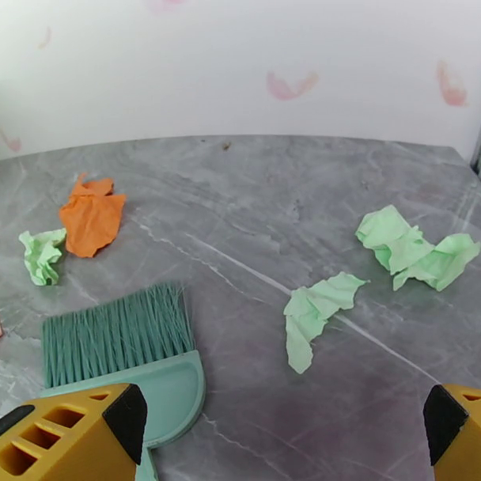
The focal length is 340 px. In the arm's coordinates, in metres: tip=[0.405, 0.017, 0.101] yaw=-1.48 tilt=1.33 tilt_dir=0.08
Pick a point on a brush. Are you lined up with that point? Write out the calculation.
Brush: pixel (121, 347)
Spot straight below the gripper: (280, 461)
Error right in the image ≈ -0.108 m
Error up in the image ≈ 0.065 m
Image right, in the arm's axes = (cos(yaw), sin(yaw)) = (cos(-1.48), sin(-1.48)) = (0.091, -0.996)
Image up, in the arm's axes = (-sin(yaw), cos(yaw)) = (0.996, 0.091)
Move = error right × image right + error up × image up = -0.108 × (0.091, -0.996) + 0.065 × (0.996, 0.091) = (0.055, 0.113) m
Goal = tip + move = (0.405, 0.017) + (0.055, 0.113) = (0.460, 0.130) m
Length of the move = √(0.055² + 0.113²) = 0.126 m
Lined up (within 0.02 m)? 0.126 ≥ 0.02, so no
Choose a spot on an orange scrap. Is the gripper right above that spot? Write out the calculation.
Orange scrap: pixel (91, 217)
Spot straight below the gripper: (280, 461)
Error right in the image ≈ -0.178 m
Error up in the image ≈ 0.184 m
Image right, in the arm's axes = (cos(yaw), sin(yaw)) = (cos(-1.48), sin(-1.48)) = (0.091, -0.996)
Image up, in the arm's axes = (-sin(yaw), cos(yaw)) = (0.996, 0.091)
Move = error right × image right + error up × image up = -0.178 × (0.091, -0.996) + 0.184 × (0.996, 0.091) = (0.167, 0.194) m
Goal = tip + move = (0.405, 0.017) + (0.167, 0.194) = (0.572, 0.211) m
Length of the move = √(0.167² + 0.194²) = 0.256 m
Lined up (within 0.02 m)? 0.256 ≥ 0.02, so no
